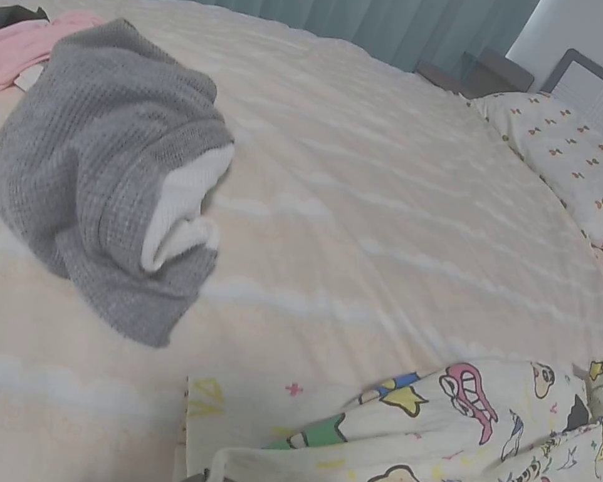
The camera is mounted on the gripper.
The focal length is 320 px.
Please verify whether the lens is less than 30 cm from the spot at (146, 126). Yes or no?
Yes.
Checking: how far is the spot at (36, 74) from my camera right now?
Its depth is about 25.4 cm.
Give the depth of the spot at (390, 74) relative to the camera.
Depth: 93.5 cm.
how about the spot at (475, 127), is it farther than 44 cm from the camera
Yes or no?
Yes.
Is the spot at (18, 454) nearer the camera than the spot at (403, 406), or is it the reverse?
The spot at (18, 454) is closer to the camera.
I want to know how far the spot at (40, 295) is from the camera.
Estimated at 13.1 cm.
